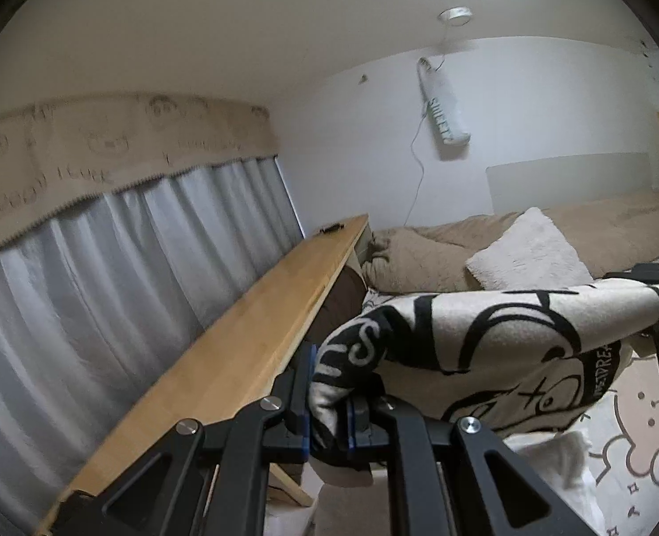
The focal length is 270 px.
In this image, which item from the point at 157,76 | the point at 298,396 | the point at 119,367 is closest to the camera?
the point at 298,396

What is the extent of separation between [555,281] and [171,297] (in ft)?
3.417

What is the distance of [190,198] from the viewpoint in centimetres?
68.5

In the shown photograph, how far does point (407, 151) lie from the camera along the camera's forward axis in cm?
102.0

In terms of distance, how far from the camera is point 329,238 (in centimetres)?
100.8

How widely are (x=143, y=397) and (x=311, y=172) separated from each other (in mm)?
1080

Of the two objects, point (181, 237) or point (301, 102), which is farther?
point (301, 102)

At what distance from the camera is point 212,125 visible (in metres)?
0.769

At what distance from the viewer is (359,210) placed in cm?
118.8

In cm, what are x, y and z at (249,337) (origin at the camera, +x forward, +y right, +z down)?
(46.3, -14.4, 12.4)

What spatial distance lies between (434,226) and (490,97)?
633 millimetres

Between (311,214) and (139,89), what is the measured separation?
0.922 metres

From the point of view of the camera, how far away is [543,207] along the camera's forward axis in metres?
0.892

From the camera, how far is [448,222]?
1.083m

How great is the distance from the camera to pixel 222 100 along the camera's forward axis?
0.817 meters

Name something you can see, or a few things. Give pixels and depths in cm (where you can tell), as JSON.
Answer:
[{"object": "white fluffy pillow", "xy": [526, 252], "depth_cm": 65.2}, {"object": "cartoon-print sheet", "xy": [637, 434]}, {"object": "power strip", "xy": [442, 101], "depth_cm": 82.1}, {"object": "tan blanket", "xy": [424, 252], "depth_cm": 86.0}, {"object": "long wooden shelf", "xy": [256, 332], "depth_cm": 47.5}]

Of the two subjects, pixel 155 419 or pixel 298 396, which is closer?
pixel 298 396

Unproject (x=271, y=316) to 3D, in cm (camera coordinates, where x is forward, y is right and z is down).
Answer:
(52.0, -11.4, 9.4)
